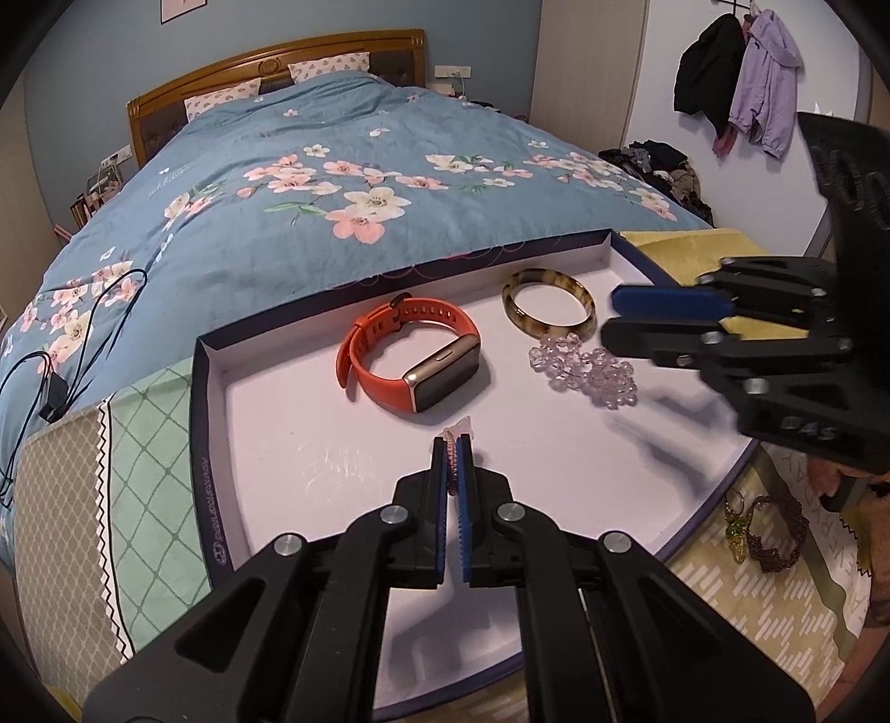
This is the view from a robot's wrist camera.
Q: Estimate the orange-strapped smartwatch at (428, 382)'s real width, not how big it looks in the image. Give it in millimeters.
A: 67 millimeters
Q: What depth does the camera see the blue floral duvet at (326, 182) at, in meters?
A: 0.473 meters
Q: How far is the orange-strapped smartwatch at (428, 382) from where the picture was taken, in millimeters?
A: 149 millimeters
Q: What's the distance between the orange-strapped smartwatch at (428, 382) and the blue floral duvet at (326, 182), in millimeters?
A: 475 millimeters
